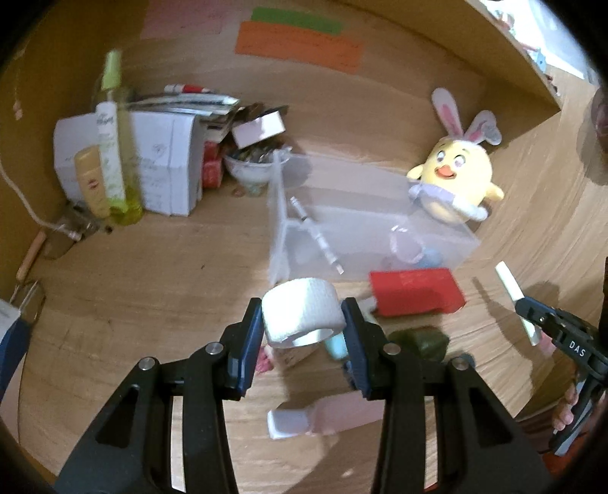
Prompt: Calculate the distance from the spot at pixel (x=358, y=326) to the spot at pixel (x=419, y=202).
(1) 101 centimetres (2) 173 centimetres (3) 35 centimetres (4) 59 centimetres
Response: 3

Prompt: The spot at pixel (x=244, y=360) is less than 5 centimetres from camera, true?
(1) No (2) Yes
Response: 1

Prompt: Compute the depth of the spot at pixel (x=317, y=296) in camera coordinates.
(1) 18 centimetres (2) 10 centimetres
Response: 2

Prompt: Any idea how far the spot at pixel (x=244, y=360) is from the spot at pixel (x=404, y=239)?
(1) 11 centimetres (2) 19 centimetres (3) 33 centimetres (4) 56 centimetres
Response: 2

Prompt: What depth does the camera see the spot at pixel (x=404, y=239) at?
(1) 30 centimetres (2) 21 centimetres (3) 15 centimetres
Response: 2

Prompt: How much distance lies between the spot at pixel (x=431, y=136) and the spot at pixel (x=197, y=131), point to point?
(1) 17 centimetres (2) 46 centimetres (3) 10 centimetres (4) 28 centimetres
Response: 2

